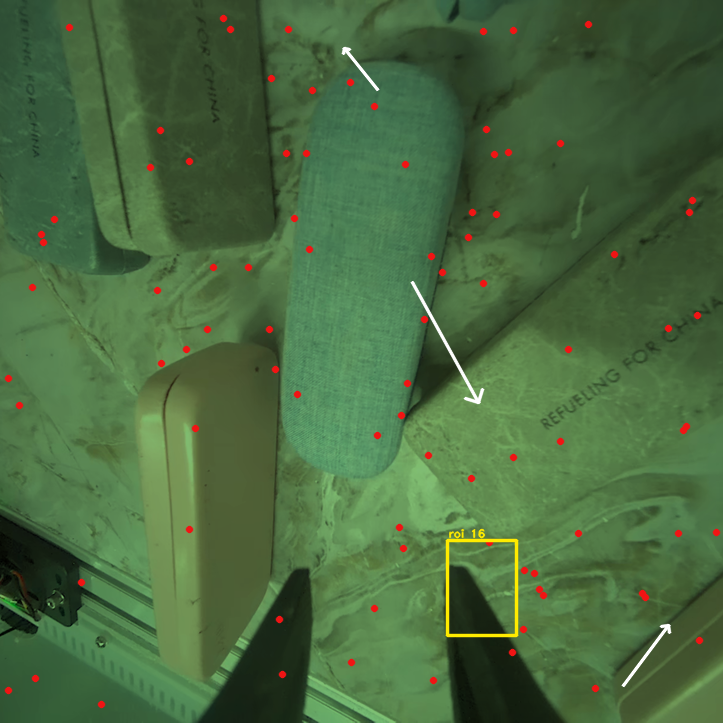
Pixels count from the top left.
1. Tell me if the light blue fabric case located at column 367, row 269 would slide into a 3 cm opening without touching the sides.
No.
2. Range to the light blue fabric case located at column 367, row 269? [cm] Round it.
15 cm.
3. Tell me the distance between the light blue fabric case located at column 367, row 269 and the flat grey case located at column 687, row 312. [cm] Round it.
11 cm.
